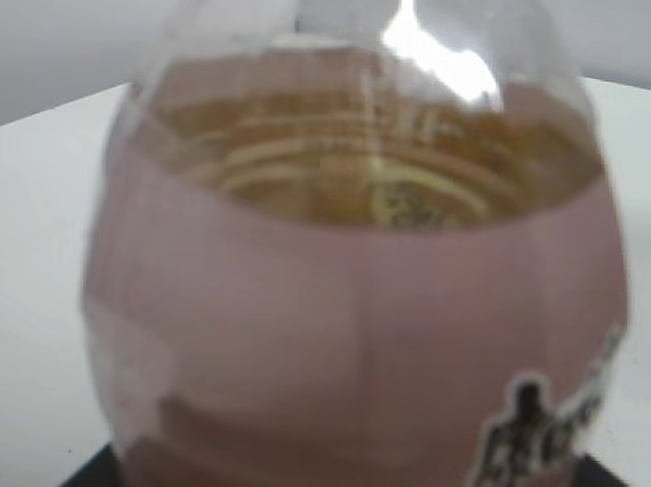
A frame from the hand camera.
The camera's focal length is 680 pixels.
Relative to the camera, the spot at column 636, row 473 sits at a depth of 23.1 centimeters.
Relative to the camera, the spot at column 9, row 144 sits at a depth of 43.0 centimeters.
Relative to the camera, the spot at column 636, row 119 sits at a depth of 50.0 centimeters.
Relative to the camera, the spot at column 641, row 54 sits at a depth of 56.7 centimeters.
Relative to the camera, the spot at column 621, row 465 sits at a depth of 23.4 centimeters.
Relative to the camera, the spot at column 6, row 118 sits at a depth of 50.7 centimeters.
